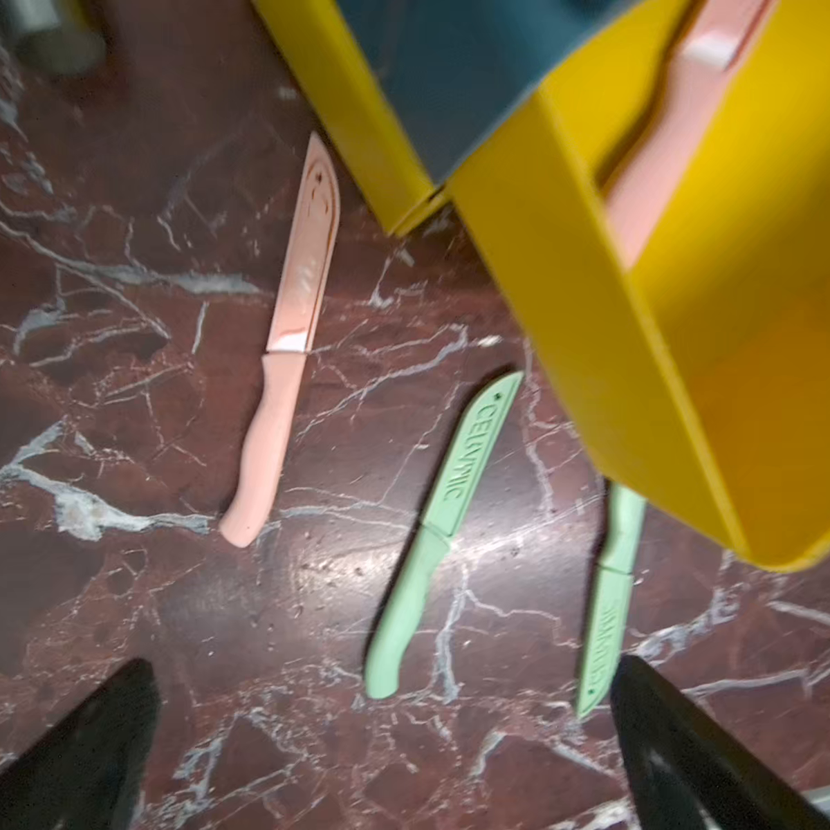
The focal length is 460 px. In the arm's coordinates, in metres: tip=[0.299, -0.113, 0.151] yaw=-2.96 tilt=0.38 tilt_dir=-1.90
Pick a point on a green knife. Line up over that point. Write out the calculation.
Green knife: at (487, 410)
Where the gripper would land: (328, 483)
Offset right in the picture: about 0.077 m
Offset up in the picture: about 0.034 m
Picture right, in the arm's axes = (cos(yaw), sin(yaw)) = (cos(-2.96), sin(-2.96)) = (-0.984, -0.181)
Picture up, in the arm's axes = (-sin(yaw), cos(yaw)) = (0.181, -0.984)
Move = offset right * picture right + offset up * picture up = 0.077 * (-0.984, -0.181) + 0.034 * (0.181, -0.984) = (-0.070, -0.047) m
Target = tip + move = (0.299, -0.113) + (-0.070, -0.047) = (0.229, -0.160) m
Distance to move = sqrt((-0.070)^2 + (-0.047)^2) = 0.084 m
Lined up to begin with (within 0.02 m)? 0.084 >= 0.02, so no
